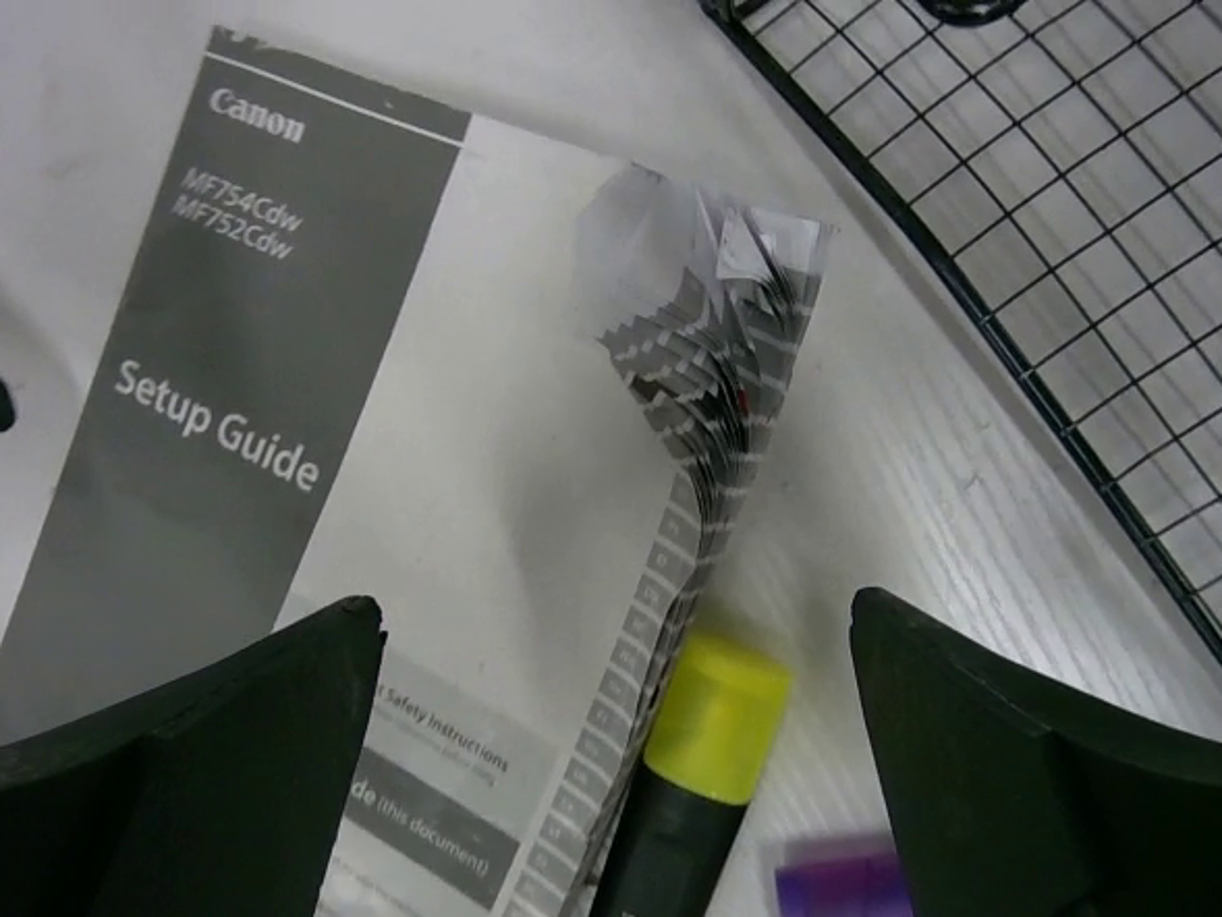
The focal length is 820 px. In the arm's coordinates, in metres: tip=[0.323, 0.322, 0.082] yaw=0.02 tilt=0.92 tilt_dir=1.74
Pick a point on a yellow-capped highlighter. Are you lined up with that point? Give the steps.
Yellow-capped highlighter: pixel (718, 716)
Where the gripper would land if lowered straight down: (641, 598)
Offset right in the image ≈ 0.014 m
Offset up in the image ≈ -0.027 m
Image right, in the arm's axes = (cos(yaw), sin(yaw)) = (cos(0.02), sin(0.02)) = (1.000, 0.020)
Image up, in the arm's axes = (-sin(yaw), cos(yaw)) = (-0.020, 1.000)
Move = offset right × image right + offset up × image up = 0.014 × (1.000, 0.020) + (-0.027) × (-0.020, 1.000) = (0.015, -0.027) m
New position = tip + move = (0.323, 0.322) + (0.015, -0.027) = (0.338, 0.295) m
Distance to move = √(0.015² + (-0.027)²) = 0.031 m
Lined up (within 0.02 m)? 0.031 ≥ 0.02, so no
